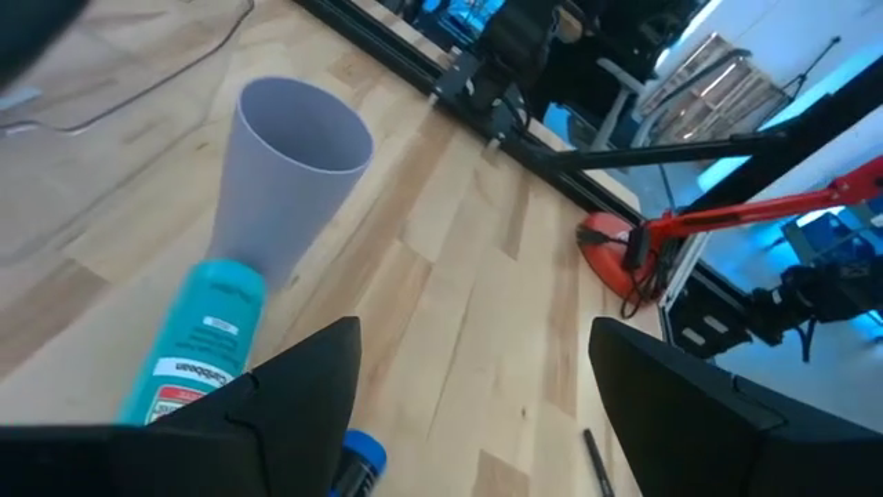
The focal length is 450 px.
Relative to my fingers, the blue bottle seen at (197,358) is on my left.
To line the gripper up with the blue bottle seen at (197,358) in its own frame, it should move 0.132 m left and 0.068 m down.
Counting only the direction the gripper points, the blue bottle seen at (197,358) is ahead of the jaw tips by 0.091 m.
